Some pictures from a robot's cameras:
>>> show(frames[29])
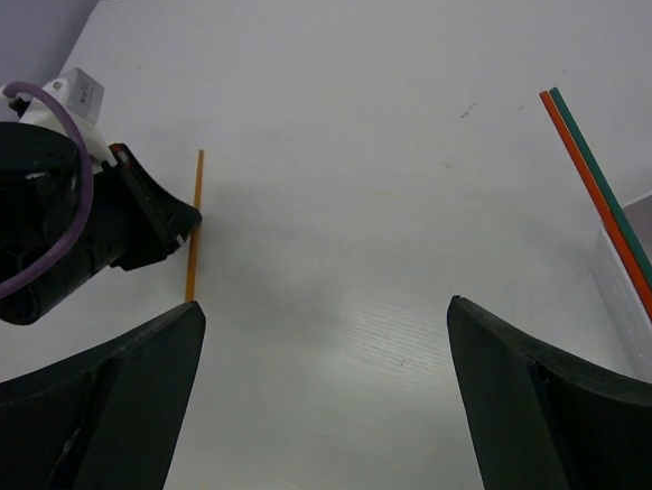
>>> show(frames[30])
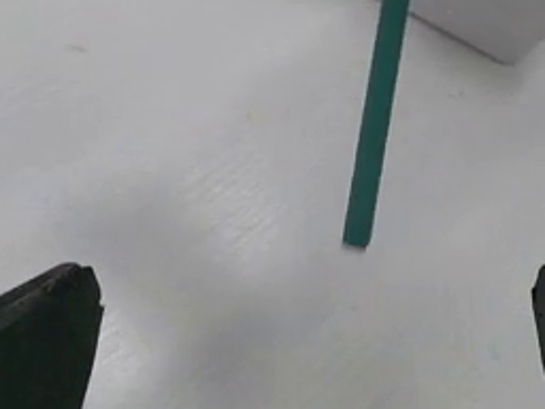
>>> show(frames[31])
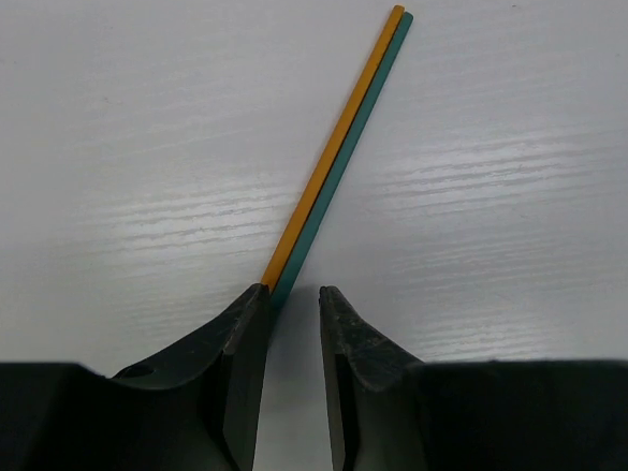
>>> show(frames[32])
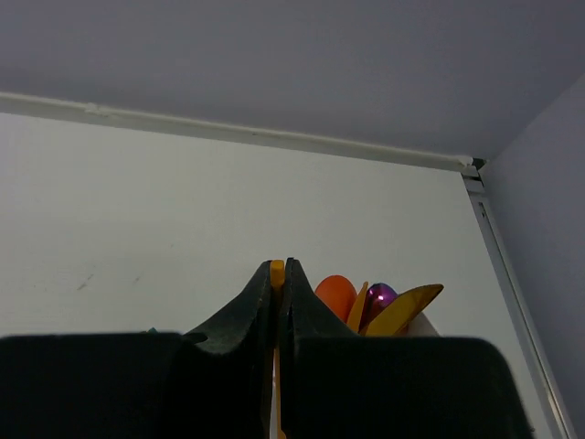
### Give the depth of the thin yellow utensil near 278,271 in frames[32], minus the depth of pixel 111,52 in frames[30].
-22.2 cm

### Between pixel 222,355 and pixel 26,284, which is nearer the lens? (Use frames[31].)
Pixel 222,355

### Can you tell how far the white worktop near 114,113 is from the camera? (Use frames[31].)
15.6 cm

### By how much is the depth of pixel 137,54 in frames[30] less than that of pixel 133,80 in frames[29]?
25.9 cm

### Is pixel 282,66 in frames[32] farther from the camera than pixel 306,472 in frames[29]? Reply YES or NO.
YES

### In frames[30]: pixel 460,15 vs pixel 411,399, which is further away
Pixel 460,15

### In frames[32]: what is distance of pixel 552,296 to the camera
43.2 cm

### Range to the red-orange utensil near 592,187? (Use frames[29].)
31.0 cm

